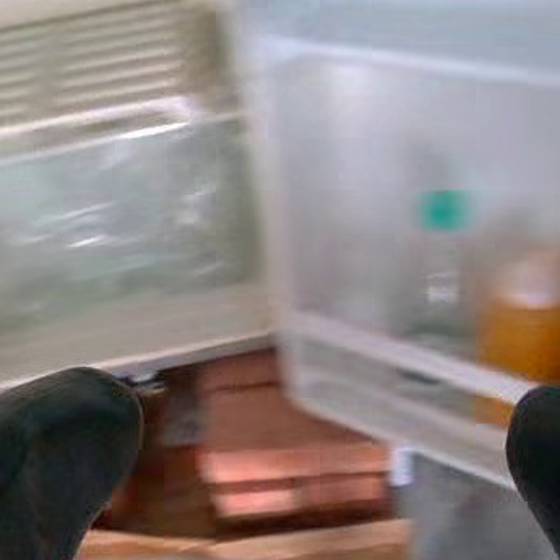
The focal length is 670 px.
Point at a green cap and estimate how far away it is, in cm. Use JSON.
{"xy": [447, 208], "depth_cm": 48.8}
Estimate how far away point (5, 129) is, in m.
0.681
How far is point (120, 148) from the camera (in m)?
0.698
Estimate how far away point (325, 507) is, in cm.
89.2
